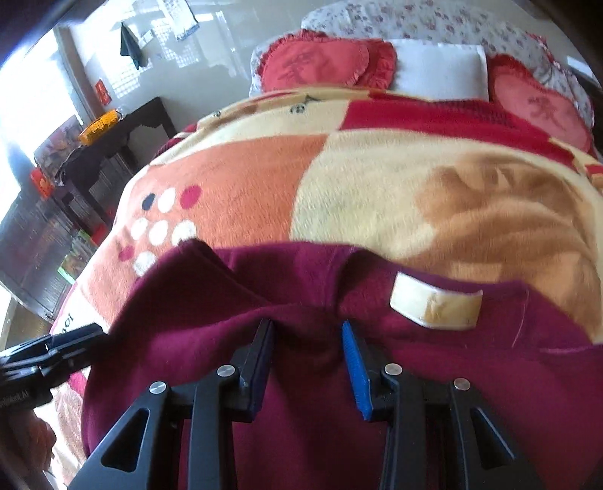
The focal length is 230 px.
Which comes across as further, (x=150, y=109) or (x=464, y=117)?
(x=150, y=109)

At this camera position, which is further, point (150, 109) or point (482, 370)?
point (150, 109)

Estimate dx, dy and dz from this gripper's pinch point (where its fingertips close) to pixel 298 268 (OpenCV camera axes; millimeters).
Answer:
(-4, -36, 1)

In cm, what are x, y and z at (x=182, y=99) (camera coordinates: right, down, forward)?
(-79.4, -111.1, 108.0)

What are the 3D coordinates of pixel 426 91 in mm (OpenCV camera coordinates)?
(286, -412, 367)

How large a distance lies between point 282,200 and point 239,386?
12.3 centimetres

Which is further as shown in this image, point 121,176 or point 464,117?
point 121,176

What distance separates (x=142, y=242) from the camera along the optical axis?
0.232 m

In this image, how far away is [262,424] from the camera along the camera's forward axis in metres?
0.090

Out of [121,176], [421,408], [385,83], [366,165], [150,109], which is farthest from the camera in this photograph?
[121,176]

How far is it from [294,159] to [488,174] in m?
0.150

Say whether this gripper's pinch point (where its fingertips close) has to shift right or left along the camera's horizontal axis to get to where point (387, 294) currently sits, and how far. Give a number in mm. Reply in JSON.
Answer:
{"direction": "right", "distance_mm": 41}

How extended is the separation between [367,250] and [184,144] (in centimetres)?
35.3

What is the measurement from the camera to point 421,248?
0.106 metres

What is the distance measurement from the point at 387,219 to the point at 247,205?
0.103 meters

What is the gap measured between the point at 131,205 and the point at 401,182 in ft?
1.237

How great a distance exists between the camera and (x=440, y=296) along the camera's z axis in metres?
0.090

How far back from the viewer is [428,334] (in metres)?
0.095

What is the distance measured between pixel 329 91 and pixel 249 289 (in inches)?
11.02

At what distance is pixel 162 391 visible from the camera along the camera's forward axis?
62 mm

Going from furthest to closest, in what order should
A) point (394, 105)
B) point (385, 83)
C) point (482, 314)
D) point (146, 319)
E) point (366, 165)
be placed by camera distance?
point (385, 83) > point (394, 105) > point (366, 165) > point (146, 319) > point (482, 314)

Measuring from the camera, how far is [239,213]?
17.0 centimetres

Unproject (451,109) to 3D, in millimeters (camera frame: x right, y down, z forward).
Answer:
(167, -180, 177)

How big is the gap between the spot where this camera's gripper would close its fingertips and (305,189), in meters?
0.094

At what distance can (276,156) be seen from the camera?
0.188 metres

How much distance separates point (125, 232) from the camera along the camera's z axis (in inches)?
10.16

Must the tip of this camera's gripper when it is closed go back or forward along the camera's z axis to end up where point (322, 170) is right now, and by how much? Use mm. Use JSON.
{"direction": "forward", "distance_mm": 29}
